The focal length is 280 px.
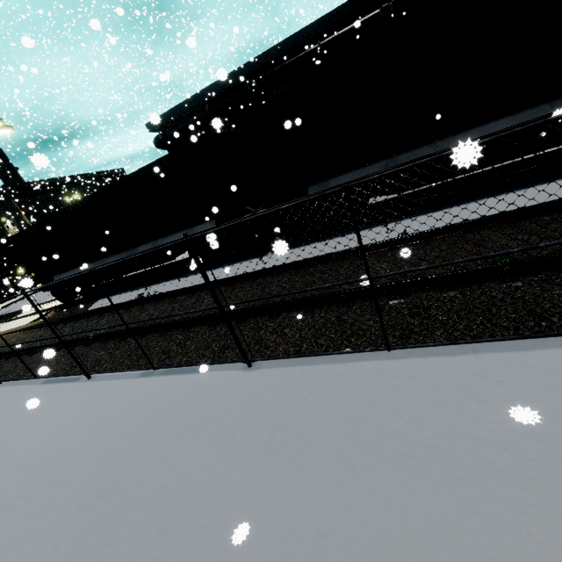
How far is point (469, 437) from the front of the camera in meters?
2.62

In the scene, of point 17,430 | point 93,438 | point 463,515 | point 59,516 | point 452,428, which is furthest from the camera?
point 17,430

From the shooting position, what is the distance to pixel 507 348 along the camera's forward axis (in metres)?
3.02

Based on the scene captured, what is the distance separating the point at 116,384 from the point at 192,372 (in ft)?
6.00

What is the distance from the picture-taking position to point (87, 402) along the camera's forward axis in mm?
5207

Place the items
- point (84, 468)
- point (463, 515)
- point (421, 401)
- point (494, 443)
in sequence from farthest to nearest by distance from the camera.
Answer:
point (84, 468), point (421, 401), point (494, 443), point (463, 515)

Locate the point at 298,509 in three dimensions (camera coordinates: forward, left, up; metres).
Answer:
(2.64, -0.16, -2.15)

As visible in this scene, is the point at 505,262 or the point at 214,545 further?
the point at 505,262

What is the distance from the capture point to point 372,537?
7.41 feet

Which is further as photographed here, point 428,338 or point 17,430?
point 17,430

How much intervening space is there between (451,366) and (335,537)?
2025 millimetres

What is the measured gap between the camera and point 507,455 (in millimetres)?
2424

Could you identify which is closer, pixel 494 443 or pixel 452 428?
pixel 494 443

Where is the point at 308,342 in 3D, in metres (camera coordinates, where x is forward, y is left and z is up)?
(4.31, -0.42, -0.94)

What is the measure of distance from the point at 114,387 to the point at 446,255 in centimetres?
662

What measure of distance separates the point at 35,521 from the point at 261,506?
9.27 ft

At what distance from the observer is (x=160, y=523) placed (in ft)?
9.74

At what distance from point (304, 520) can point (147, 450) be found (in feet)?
7.44

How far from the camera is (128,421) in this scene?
424 cm

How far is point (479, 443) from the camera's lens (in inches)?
101

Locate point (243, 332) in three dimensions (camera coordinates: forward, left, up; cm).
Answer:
(520, 69, -95)

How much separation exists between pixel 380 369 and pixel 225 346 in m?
2.77

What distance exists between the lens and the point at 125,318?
29.1 ft
